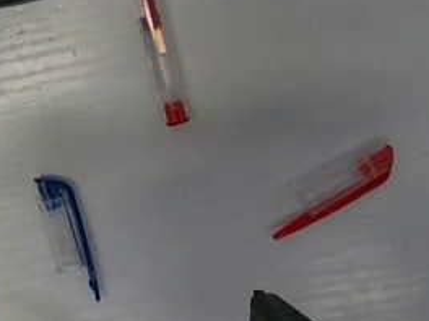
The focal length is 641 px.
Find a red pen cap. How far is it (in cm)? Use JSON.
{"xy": [335, 191], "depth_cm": 23.3}
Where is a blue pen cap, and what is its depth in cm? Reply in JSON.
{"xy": [67, 230], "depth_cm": 23.4}
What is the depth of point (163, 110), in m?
0.22
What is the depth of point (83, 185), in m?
0.23
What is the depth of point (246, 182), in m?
0.23
